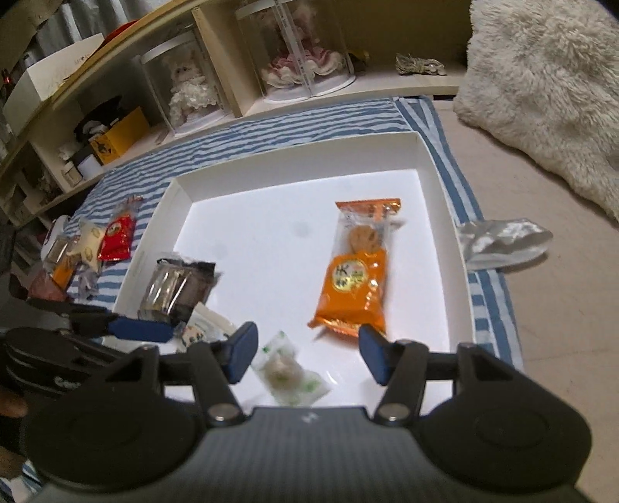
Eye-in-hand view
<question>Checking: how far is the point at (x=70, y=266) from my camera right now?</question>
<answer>35.5 cm</answer>
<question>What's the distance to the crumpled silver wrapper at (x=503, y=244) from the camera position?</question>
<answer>22.4 cm</answer>
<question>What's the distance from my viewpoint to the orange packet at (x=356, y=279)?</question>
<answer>21.4 cm</answer>
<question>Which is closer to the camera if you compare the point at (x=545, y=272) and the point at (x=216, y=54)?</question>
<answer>The point at (x=545, y=272)</answer>
